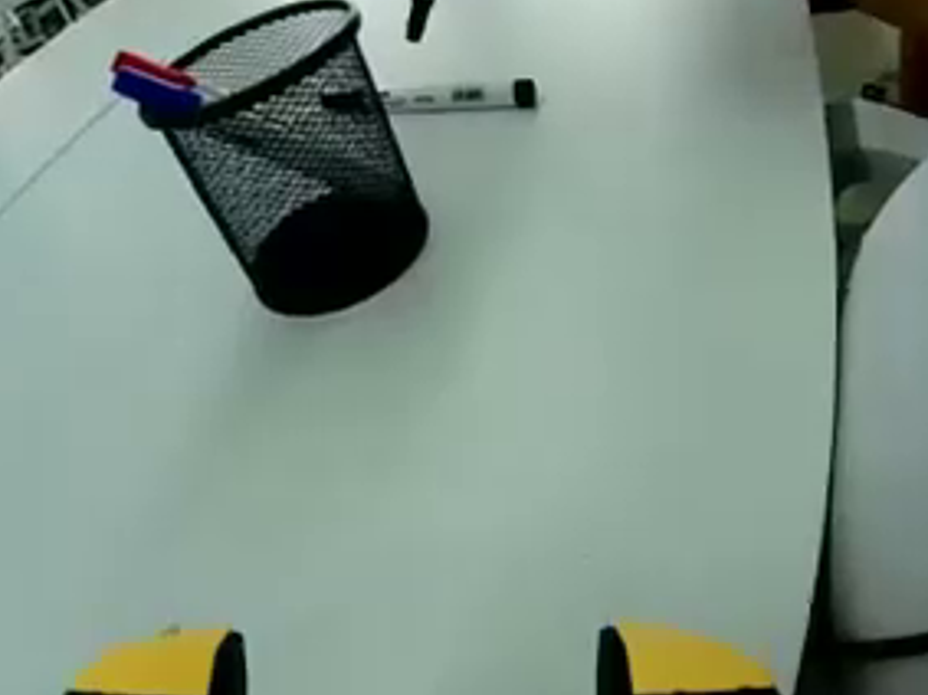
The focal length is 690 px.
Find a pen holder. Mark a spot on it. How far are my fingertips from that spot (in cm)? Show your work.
Where the fingertips would meet: at (404, 568), depth ≈ 12.4 cm
Pen holder: at (293, 158), depth ≈ 23.0 cm
Ahead = object depth - fingertip depth = 23.0 - 12.4 = 10.6 cm
Right of the fingertips ≈ -4.0 cm
Down from the fingertips ≈ -9.9 cm
Straight-line distance = sqrt(ahead^2 + right^2 + down^2) = sqrt(10.6^2 + (-4.0)^2 + (-9.9)^2) = 15.0 cm
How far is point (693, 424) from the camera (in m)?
0.188
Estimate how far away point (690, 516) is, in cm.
16.8
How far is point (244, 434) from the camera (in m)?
0.239
